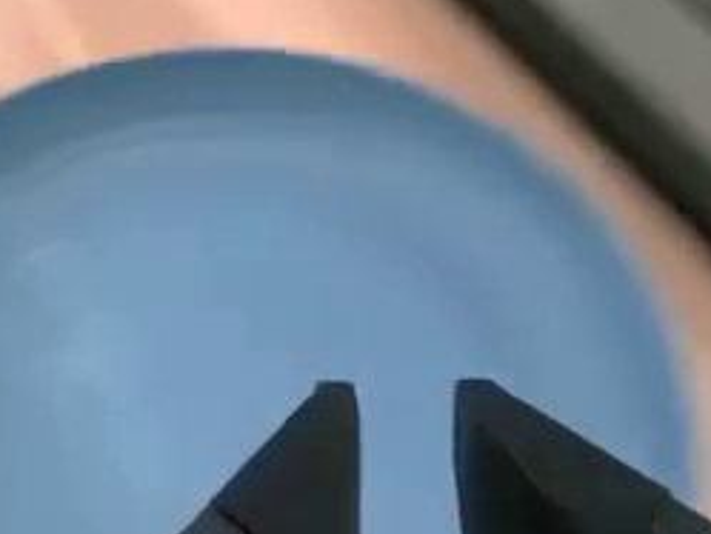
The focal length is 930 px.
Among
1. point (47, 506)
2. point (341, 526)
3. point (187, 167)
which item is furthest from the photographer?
point (187, 167)

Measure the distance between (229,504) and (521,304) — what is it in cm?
21.2

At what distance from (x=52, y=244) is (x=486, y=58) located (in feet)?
0.58

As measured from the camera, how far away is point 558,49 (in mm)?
345

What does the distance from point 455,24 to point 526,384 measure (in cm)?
16.6

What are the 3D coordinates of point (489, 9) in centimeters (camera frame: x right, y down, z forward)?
(5.2, -10.1, 36.4)

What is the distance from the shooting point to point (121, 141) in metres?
0.30

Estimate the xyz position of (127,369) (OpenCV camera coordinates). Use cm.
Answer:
(-6.4, 2.9, 25.6)

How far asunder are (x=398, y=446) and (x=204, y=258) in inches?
3.41

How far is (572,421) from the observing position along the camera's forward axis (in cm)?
25.2

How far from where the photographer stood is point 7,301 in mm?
265

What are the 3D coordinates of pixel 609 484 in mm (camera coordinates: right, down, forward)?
(21, 18, 78)

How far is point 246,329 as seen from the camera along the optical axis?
27.0 cm

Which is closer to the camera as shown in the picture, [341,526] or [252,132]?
[341,526]

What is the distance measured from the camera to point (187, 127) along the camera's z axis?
0.30 metres

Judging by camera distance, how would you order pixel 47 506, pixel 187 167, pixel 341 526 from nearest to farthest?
pixel 341 526 < pixel 47 506 < pixel 187 167

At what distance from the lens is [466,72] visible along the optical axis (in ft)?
1.14

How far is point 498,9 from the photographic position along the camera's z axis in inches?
14.21

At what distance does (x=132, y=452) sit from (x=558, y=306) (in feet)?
0.42

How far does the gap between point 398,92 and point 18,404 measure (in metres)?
0.15

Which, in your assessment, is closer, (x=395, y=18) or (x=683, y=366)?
(x=683, y=366)

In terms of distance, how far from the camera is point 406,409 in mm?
253

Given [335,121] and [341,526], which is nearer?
[341,526]
